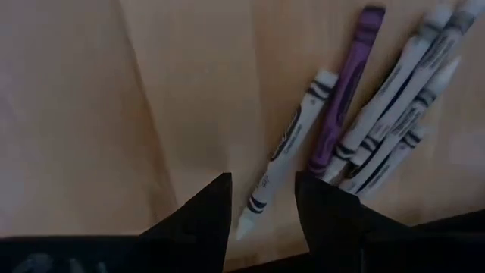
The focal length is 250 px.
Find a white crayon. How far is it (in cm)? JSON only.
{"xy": [317, 95], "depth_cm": 11.1}
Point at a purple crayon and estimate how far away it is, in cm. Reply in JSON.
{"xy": [371, 17], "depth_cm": 9.9}
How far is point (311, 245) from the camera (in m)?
0.085
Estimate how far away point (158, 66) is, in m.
0.100
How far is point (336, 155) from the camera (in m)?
0.124
